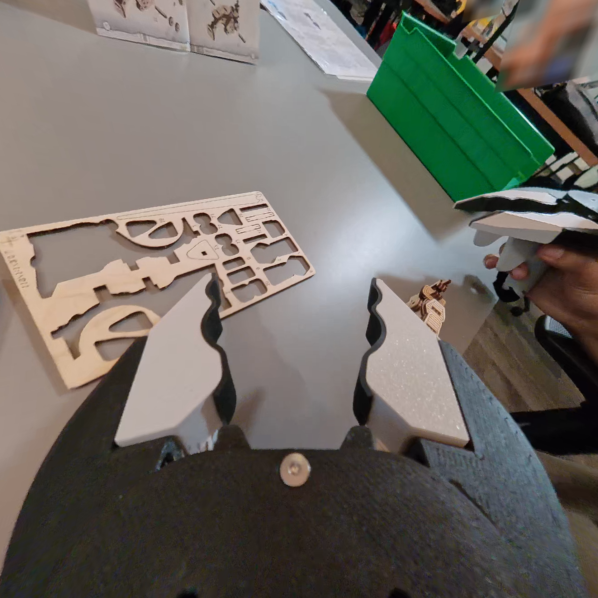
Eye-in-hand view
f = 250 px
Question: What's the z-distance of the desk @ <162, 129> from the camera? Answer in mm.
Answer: The camera is 206 mm from the desk @ <162, 129>.

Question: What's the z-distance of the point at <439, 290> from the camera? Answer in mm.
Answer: The camera is 225 mm from the point at <439, 290>.

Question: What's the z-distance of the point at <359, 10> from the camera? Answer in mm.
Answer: The camera is 2437 mm from the point at <359, 10>.

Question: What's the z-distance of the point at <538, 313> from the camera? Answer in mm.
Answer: The camera is 2106 mm from the point at <538, 313>.

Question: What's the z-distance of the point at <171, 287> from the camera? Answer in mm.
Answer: The camera is 155 mm from the point at <171, 287>.

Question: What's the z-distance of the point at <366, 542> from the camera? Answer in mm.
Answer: The camera is 41 mm from the point at <366, 542>.

